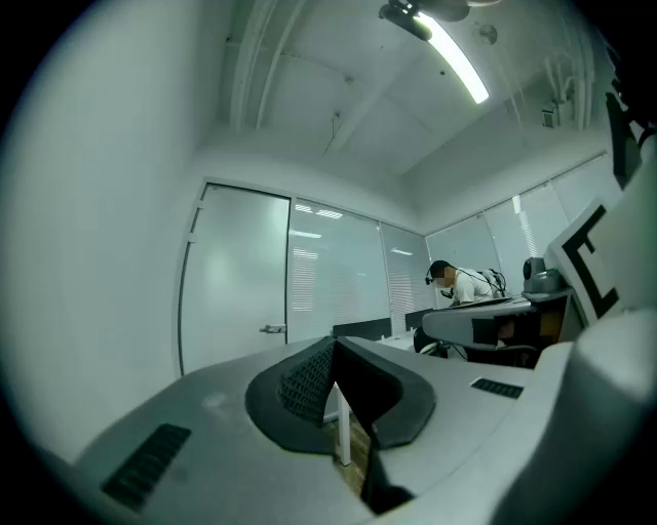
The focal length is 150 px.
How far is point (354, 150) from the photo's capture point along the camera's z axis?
7.458 ft

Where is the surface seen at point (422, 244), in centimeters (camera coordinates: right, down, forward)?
(174.1, -32.4, 266.1)

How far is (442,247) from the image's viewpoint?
2.437 m

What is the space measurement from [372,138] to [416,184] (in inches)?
53.45

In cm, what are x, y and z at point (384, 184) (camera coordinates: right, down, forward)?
(96.1, -137.1, 248.4)

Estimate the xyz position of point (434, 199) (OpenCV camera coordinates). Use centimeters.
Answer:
(196.7, -117.2, 247.6)

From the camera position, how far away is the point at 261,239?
137.2cm

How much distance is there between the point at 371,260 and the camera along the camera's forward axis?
194.3cm

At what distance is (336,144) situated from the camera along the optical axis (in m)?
2.007

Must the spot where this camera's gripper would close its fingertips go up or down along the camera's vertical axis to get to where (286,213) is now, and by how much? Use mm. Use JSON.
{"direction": "up", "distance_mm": 554}

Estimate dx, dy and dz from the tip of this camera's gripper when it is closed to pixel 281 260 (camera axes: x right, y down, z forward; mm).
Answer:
(-459, -61, 1315)

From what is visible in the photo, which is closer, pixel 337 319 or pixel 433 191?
pixel 337 319

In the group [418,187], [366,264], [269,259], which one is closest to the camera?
[269,259]

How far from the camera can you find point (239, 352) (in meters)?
1.081

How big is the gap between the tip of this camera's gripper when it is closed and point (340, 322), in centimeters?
157.0

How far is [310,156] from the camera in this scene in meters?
1.838

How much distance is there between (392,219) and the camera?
2341mm

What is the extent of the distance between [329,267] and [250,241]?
814mm

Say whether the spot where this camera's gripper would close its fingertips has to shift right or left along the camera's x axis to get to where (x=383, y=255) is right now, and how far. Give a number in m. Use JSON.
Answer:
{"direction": "right", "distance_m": 0.731}

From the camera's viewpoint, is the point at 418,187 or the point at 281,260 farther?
the point at 418,187

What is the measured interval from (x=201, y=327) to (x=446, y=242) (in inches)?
138.00

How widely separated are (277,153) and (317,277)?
1565 millimetres

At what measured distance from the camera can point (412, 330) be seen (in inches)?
75.86

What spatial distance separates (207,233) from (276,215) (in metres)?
0.668

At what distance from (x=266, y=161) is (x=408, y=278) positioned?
2486 mm

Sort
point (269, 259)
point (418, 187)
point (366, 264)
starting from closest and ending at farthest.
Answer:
1. point (269, 259)
2. point (366, 264)
3. point (418, 187)

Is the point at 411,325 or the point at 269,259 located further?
the point at 411,325
